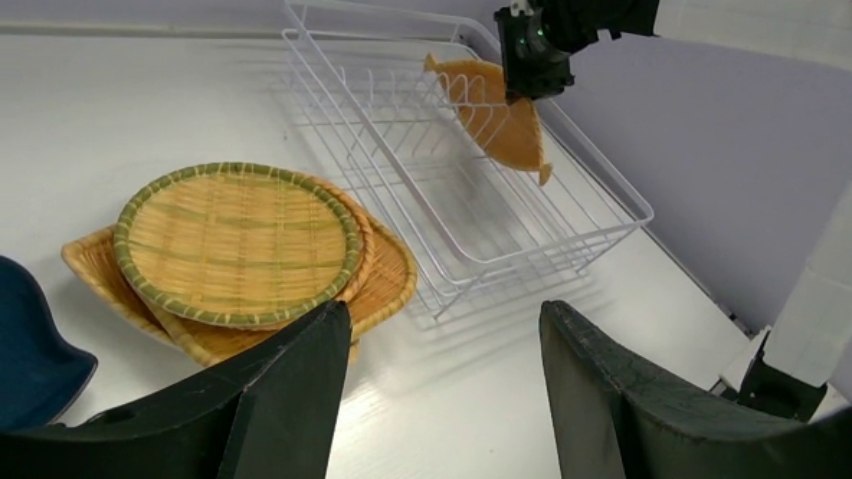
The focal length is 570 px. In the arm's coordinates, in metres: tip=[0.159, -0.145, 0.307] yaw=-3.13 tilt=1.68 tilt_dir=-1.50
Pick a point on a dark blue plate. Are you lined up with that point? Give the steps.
Dark blue plate: pixel (46, 373)
Where the gripper would land if lowered vertically: below the image
Error right in the image ≈ -0.160 m
Error up in the image ≈ 0.105 m
Image right, in the arm's axes = (cos(yaw), sin(yaw)) = (cos(-3.13), sin(-3.13)) = (-1.000, -0.012)
Image up, in the arm's axes = (-sin(yaw), cos(yaw)) = (0.012, -1.000)
Move = error right × image right + error up × image up = -0.160 × (-1.000, -0.012) + 0.105 × (0.012, -1.000) = (0.161, -0.103) m
New position = tip + move = (0.159, -0.145) + (0.161, -0.103) = (0.320, -0.248) m
Length of the move = √(0.161² + (-0.103)²) = 0.191 m
Lined up (within 0.02 m)? 0.191 ≥ 0.02, so no
